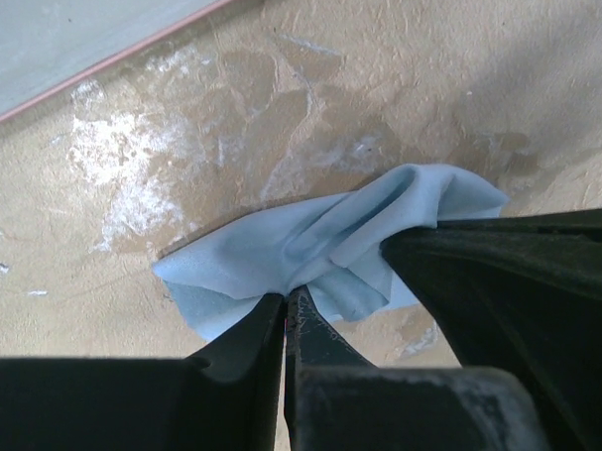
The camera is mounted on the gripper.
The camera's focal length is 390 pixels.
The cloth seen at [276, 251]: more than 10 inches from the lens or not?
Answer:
no
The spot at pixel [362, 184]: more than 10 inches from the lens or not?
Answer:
no
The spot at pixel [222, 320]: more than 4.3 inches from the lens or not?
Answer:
yes
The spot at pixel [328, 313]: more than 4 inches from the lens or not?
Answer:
yes
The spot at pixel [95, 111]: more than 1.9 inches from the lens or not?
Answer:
yes
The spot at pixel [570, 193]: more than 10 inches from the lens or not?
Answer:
no
